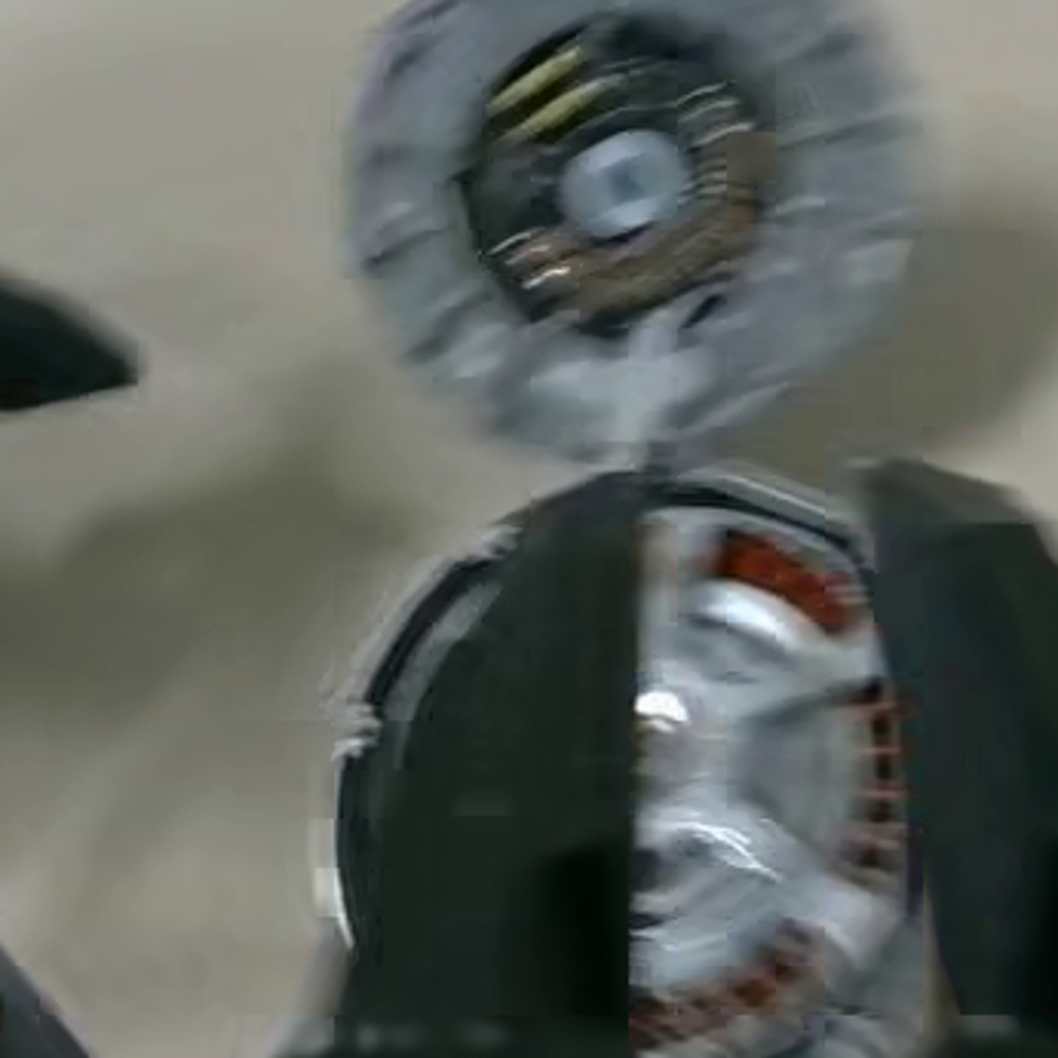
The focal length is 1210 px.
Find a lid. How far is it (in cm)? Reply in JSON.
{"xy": [633, 179], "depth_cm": 19.3}
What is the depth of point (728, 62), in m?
0.191
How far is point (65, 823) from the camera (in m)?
0.231
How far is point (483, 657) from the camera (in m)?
0.077
